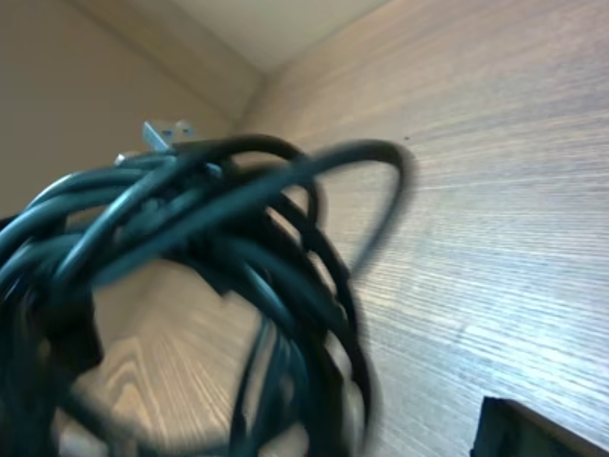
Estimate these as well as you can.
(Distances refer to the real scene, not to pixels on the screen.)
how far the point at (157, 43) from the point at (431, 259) approximately 74.1 centimeters
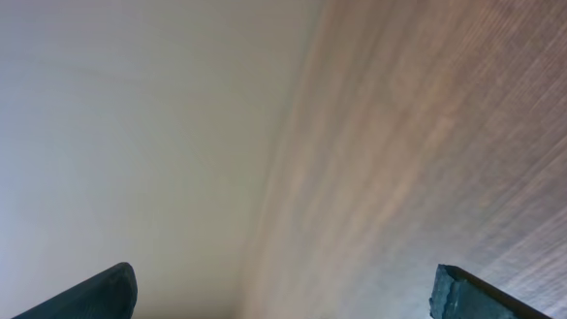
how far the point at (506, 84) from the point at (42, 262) approximately 104.2 centimeters
